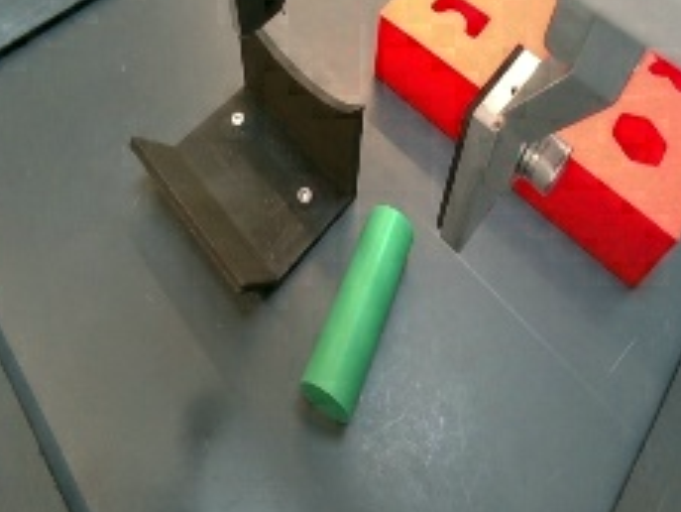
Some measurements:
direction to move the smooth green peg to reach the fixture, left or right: left
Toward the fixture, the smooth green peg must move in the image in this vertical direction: up.
